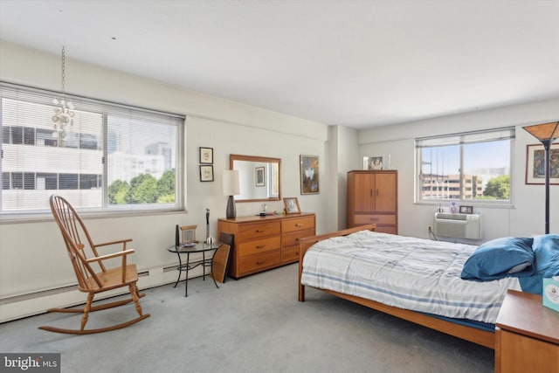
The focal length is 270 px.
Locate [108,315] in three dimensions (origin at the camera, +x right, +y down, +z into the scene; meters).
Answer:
(-1.66, 1.26, 2.63)

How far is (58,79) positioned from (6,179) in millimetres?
1091

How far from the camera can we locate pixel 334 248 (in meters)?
2.83

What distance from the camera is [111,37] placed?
7.80 ft

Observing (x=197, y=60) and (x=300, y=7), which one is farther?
(x=197, y=60)

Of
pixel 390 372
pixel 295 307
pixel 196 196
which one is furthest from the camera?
pixel 196 196

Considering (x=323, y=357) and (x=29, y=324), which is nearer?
(x=323, y=357)

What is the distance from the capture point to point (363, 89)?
365 cm

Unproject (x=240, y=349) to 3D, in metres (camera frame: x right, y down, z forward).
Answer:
(-0.30, 1.25, 2.07)

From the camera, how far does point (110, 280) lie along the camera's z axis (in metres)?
2.43

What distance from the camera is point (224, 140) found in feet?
13.5

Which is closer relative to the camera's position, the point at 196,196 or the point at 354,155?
the point at 196,196

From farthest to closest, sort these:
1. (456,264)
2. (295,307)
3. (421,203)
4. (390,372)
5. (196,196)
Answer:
1. (421,203)
2. (196,196)
3. (295,307)
4. (456,264)
5. (390,372)

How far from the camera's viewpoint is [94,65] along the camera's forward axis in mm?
2924

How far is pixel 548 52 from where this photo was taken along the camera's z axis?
8.63 ft

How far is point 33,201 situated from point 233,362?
8.41 ft

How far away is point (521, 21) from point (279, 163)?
3.45 metres

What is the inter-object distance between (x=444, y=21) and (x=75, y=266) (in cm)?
358

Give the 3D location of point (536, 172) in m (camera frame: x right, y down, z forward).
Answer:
(3.94, -0.21, 4.13)

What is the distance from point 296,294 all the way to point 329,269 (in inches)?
28.5

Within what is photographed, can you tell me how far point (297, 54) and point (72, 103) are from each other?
2.48 m

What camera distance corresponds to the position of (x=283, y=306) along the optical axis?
111 inches

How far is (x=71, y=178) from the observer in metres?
2.96
